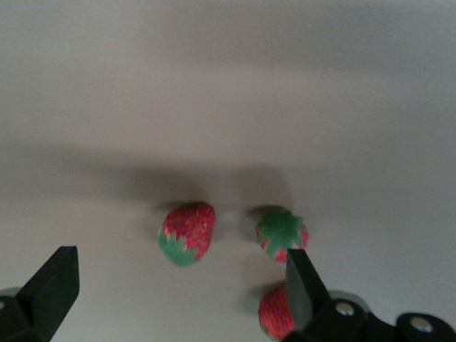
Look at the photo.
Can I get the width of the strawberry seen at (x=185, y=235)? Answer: 30 millimeters
